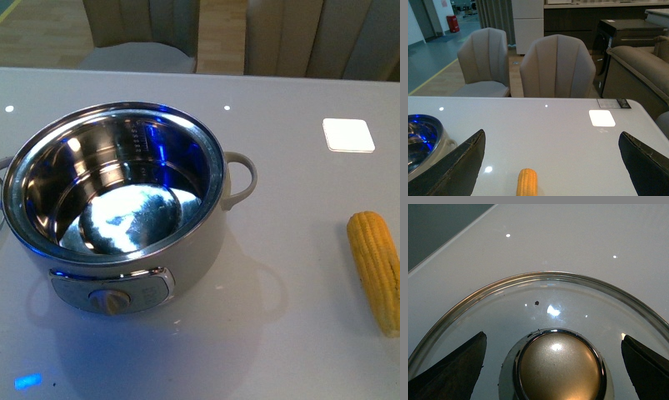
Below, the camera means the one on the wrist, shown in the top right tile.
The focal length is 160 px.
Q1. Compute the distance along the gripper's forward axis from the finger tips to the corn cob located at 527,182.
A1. 0.148 m

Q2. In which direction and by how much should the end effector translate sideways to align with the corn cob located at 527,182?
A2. 0.034 m left

